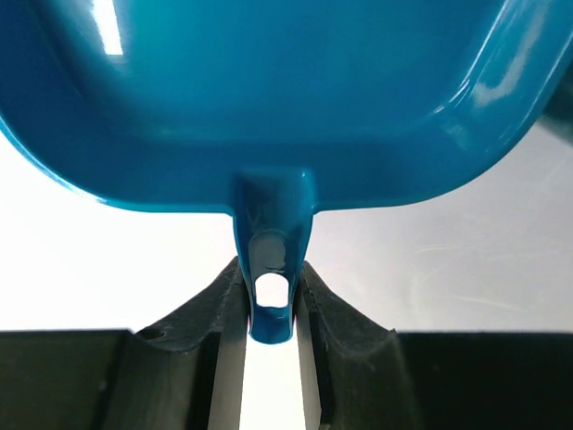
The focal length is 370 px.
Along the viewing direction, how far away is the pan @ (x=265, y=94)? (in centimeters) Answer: Roughly 9.7 cm.
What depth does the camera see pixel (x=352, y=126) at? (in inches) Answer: Roughly 4.0 in.
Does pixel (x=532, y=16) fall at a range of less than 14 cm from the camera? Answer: Yes.
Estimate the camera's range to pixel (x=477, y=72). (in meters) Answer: Roughly 0.091 m.
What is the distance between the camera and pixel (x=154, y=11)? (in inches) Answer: Roughly 3.3 in.
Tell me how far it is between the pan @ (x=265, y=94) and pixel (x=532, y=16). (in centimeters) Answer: Roughly 6.1 cm.
